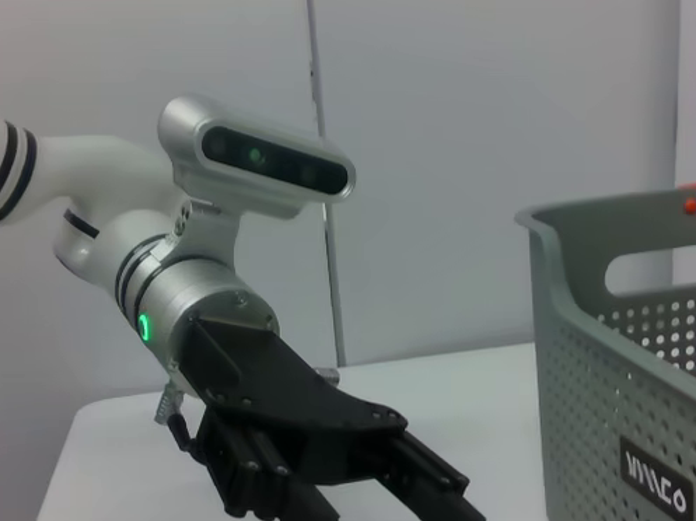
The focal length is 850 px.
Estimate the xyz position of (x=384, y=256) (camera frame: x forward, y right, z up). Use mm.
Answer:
(785, 34, 3)

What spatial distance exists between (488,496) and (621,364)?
0.666ft

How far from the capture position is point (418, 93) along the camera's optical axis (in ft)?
2.460

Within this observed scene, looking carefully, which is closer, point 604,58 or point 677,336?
point 677,336

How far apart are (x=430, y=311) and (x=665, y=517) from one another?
458 mm

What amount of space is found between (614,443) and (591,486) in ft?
0.147

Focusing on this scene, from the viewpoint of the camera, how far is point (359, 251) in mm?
780

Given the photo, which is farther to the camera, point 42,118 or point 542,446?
point 42,118

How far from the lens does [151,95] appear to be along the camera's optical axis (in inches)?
28.04

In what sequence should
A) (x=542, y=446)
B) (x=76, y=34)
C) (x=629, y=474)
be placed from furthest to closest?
(x=76, y=34) > (x=542, y=446) > (x=629, y=474)

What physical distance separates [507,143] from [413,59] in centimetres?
11.7

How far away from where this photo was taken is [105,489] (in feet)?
1.994

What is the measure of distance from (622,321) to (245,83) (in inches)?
14.57

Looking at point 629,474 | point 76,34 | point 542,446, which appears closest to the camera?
point 629,474

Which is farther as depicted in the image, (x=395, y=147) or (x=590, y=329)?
(x=395, y=147)

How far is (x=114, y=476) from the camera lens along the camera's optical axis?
2.053ft

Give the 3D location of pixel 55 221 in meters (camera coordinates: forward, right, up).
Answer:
(0.732, -0.253, 0.033)

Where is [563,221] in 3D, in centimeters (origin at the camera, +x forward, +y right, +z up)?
(49.9, 12.5, 2.2)

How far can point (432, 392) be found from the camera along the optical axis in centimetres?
71.7

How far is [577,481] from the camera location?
0.449m

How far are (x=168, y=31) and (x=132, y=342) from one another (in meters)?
0.275

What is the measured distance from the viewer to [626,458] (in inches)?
15.15

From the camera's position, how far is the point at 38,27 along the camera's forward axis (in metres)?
0.688
